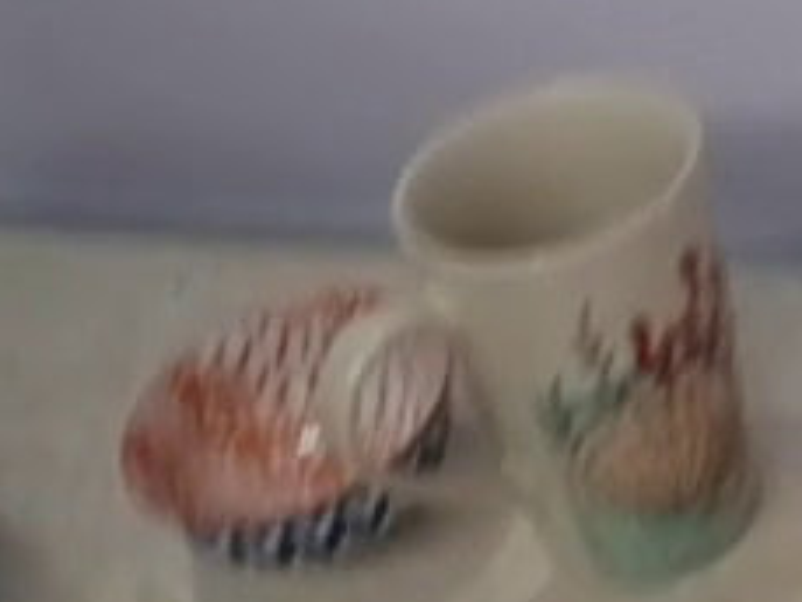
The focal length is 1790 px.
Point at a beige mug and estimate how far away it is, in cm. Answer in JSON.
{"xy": [579, 316], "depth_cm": 49.0}
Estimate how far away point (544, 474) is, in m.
0.54
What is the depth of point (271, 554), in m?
0.56
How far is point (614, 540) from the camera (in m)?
0.55
